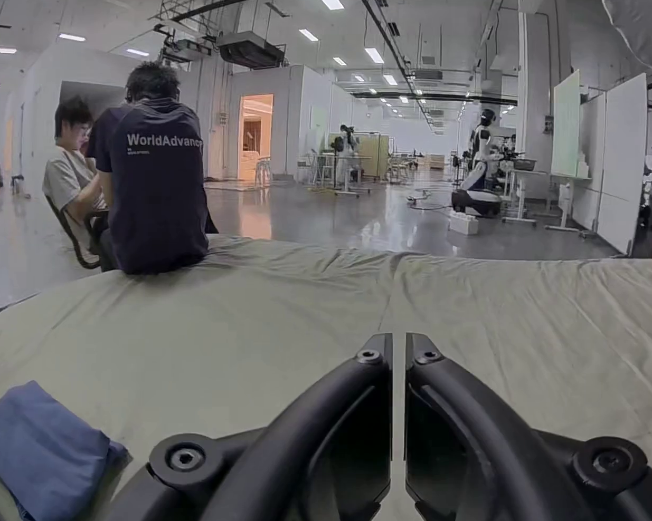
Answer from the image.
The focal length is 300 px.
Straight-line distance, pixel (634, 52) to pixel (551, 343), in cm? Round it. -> 129 cm or so.
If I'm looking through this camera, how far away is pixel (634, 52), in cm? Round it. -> 54 cm, roughly.
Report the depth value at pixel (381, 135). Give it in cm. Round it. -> The camera is 617 cm from pixel (381, 135).
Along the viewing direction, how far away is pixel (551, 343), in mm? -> It's 456 mm away.
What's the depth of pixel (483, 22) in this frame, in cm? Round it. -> It's 452 cm away.
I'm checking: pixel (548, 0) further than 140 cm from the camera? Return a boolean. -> True
